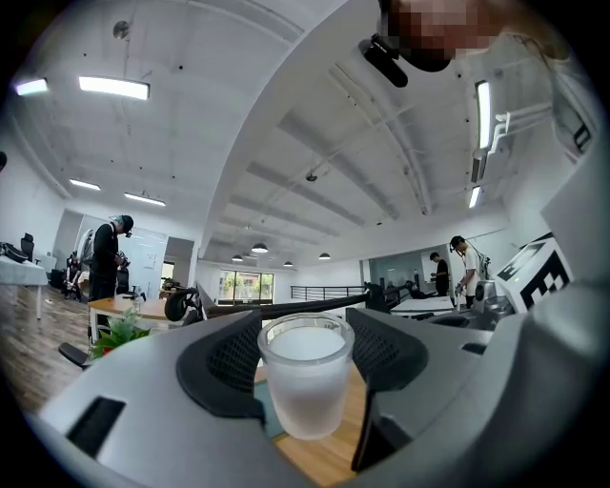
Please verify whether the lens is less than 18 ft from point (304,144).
yes
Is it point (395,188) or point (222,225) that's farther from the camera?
point (222,225)
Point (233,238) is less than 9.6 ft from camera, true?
no
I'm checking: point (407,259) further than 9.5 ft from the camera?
yes
